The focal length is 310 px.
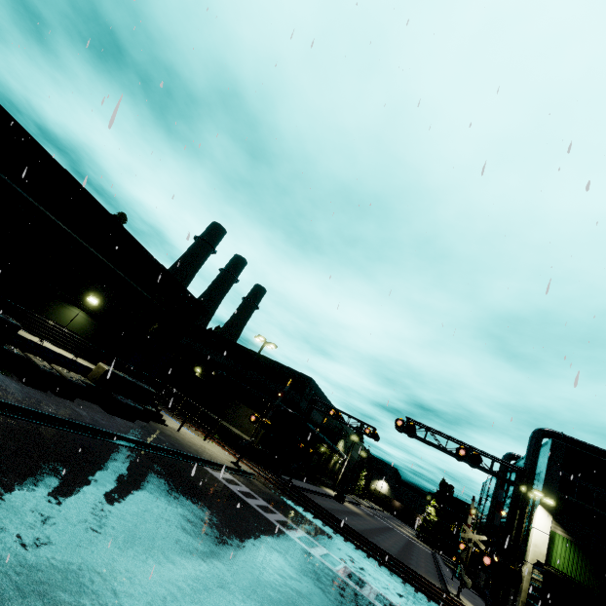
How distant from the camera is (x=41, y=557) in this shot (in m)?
5.42

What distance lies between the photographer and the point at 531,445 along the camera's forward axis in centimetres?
2905

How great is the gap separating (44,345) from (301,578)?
15.0 m

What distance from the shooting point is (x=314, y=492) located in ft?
128

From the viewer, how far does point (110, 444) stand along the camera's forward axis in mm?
12869

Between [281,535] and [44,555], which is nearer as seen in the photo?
[44,555]

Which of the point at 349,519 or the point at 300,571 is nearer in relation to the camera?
the point at 300,571

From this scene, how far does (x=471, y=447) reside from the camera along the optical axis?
814 inches

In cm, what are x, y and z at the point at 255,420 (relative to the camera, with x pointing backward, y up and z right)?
(-2491, -947, -381)

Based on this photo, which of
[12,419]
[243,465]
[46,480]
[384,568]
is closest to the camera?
[46,480]

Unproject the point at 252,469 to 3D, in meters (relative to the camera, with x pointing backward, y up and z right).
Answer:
(-25.84, -13.86, -4.20)

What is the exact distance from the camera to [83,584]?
5411mm

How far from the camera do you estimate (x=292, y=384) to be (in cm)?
3880

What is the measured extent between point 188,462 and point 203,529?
311 inches

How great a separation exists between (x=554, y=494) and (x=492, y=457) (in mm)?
12133

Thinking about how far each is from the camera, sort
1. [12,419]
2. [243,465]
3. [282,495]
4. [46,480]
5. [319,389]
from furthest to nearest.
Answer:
[319,389]
[243,465]
[282,495]
[12,419]
[46,480]

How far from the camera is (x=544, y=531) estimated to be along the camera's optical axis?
25.0 metres

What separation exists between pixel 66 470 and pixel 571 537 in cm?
3457

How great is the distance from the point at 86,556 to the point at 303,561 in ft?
33.1

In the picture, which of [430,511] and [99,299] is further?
[430,511]

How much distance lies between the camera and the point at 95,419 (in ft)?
45.8

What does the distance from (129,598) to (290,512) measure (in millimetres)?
17257

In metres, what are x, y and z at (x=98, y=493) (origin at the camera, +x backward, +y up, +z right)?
(-8.61, -5.32, -5.68)
